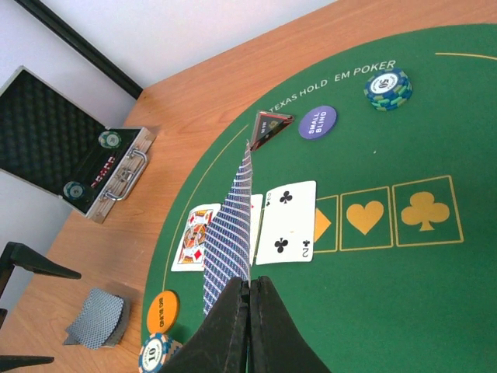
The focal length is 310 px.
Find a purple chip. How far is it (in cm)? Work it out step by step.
Position in the image: (320, 120)
Edge pixels: (303, 137), (333, 107)
Size in pixels = √((333 − 303)² + (137 − 107)²) = 42 px
True size ≈ 4.7 cm
Depth = focal length × true size ÷ size in pixels = 310 × 4.7 ÷ 42 = 34.7 cm
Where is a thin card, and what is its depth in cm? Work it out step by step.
Position in the image: (189, 259)
Edge pixels: (186, 270), (204, 204)
Size in pixels = √((204 − 186)² + (270 − 204)²) = 68 px
True size ≈ 8.4 cm
Depth = focal length × true size ÷ size in pixels = 310 × 8.4 ÷ 68 = 38.3 cm
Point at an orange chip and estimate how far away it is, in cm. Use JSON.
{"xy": [165, 307], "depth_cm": 34.5}
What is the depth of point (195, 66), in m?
0.703
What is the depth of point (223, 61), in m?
0.617
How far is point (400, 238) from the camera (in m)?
0.232
